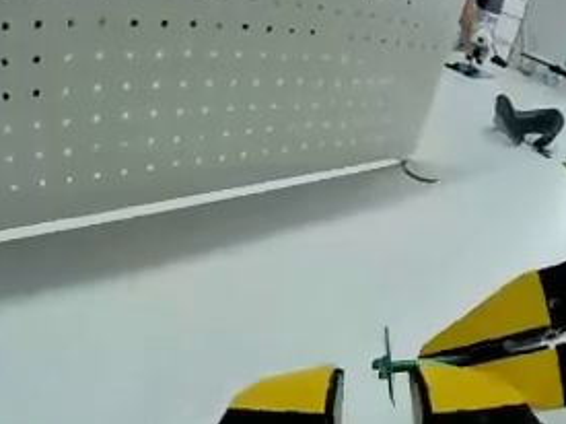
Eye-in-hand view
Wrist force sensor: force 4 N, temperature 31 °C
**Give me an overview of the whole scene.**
A gripper with yellow and black fingers is over a smooth white surface, with a small green piece at the tip of one finger. A pale panel with rows of holes stands across the upper left, and a dark curved object sits on the surface at the upper right.

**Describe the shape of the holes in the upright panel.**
The holes in the panel are small and round.

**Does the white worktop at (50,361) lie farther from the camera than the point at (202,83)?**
No.

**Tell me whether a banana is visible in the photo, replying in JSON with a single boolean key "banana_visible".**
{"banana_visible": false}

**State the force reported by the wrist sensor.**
The wrist sensor reports a force of 4 N.

